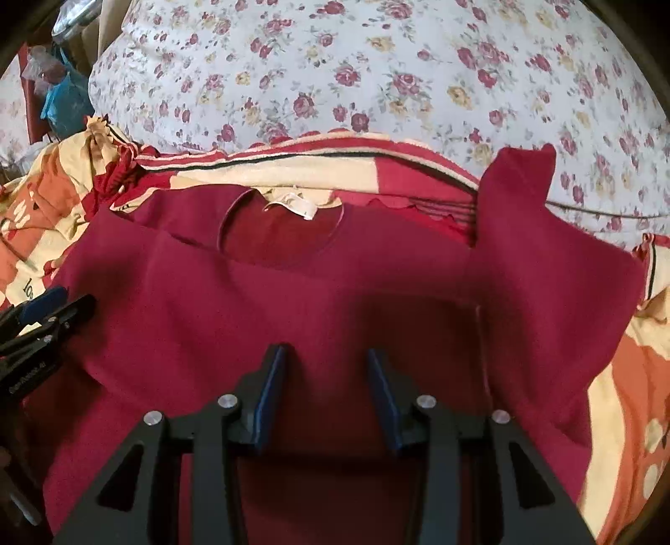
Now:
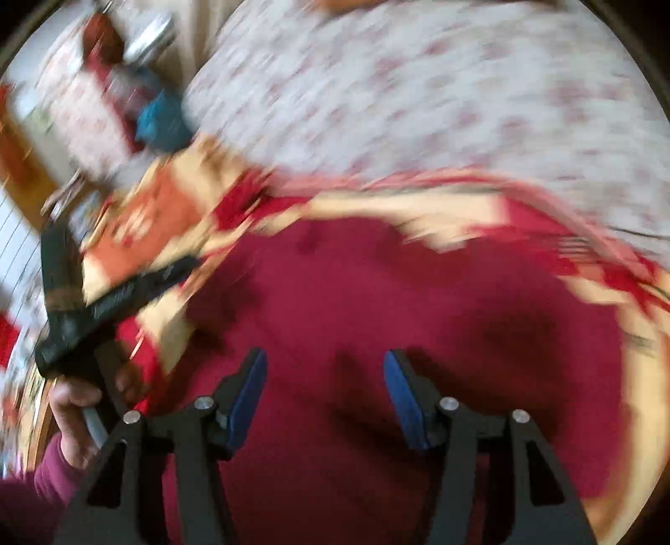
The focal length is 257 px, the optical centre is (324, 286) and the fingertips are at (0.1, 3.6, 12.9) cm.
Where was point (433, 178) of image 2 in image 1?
[301, 143]
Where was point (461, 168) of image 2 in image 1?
[330, 131]
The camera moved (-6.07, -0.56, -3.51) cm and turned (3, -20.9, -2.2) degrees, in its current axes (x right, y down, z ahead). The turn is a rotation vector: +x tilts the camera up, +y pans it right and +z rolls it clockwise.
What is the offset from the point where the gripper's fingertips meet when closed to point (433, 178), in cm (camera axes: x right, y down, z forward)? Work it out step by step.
Match in image 1: (301, 143)
Lens distortion: too large to triangulate
Depth by eye ≈ 27.8 cm
Right of the camera ≈ 13.6 cm
Down from the camera ≈ -13.3 cm
From the fingertips = (right, down, depth) - fingertips = (13.6, -13.3, 27.8) - (0.1, 3.6, 12.9) = (13.5, -16.9, 14.9) cm
Would the fingertips close on that exact spot? no
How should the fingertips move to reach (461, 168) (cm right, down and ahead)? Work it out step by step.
Match in image 1: (330, 131)
Lens distortion: too large to triangulate
Depth by eye ≈ 25.2 cm
Right of the camera ≈ 16.4 cm
Down from the camera ≈ -14.0 cm
From the fingertips = (right, down, depth) - fingertips = (16.4, -14.0, 25.2) - (0.1, 3.6, 12.9) = (16.3, -17.6, 12.3) cm
Would the fingertips close on that exact spot? no
